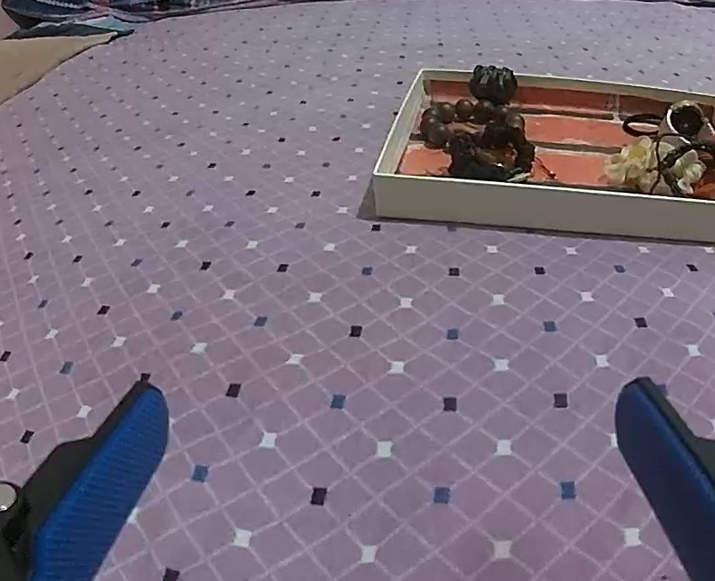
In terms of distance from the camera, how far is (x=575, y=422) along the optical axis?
240 millimetres

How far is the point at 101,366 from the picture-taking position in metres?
0.289

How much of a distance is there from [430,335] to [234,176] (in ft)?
0.834

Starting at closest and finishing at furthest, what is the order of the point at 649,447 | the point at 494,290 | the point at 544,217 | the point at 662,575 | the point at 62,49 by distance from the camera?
the point at 649,447
the point at 662,575
the point at 494,290
the point at 544,217
the point at 62,49

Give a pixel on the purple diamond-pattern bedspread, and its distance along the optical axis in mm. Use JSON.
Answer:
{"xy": [255, 280], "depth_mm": 343}

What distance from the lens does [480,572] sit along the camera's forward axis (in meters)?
0.192

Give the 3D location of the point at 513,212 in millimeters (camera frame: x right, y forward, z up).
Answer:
(107, 361, 52)

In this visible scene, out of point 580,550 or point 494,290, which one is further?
point 494,290

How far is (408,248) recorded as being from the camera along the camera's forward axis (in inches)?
14.22

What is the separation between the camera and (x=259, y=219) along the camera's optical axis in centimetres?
40.2

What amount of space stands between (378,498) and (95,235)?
306 millimetres

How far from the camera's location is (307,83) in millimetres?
644

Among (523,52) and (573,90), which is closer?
(573,90)

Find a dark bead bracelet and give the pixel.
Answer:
(477, 124)

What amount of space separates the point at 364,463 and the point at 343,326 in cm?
9.1

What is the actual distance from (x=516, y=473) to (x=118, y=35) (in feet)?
3.812

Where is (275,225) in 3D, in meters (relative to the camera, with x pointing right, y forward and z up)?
(-0.060, 0.395, 0.047)

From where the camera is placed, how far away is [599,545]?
7.53 inches

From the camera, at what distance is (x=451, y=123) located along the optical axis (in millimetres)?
510

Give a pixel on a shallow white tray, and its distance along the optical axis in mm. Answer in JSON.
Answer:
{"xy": [583, 210], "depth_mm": 346}
